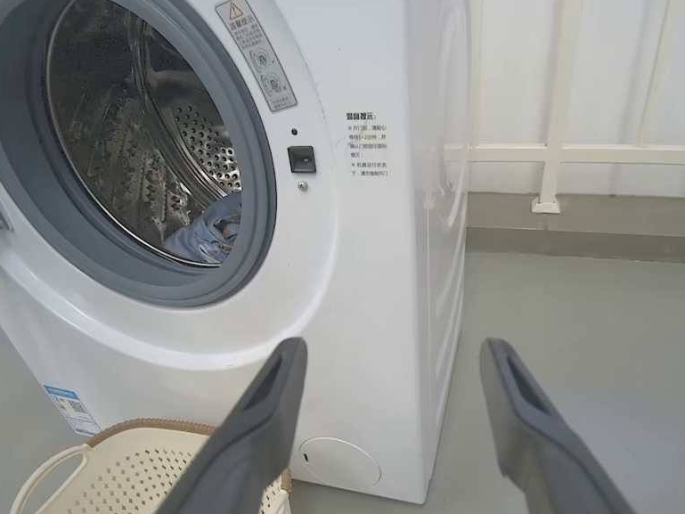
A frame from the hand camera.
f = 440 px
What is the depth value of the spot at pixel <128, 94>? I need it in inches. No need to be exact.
About 29 in.

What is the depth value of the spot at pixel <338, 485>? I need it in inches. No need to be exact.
About 21 in.

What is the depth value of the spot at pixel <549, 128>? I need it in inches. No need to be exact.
About 39 in.

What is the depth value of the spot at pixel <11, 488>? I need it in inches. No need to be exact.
About 26 in.

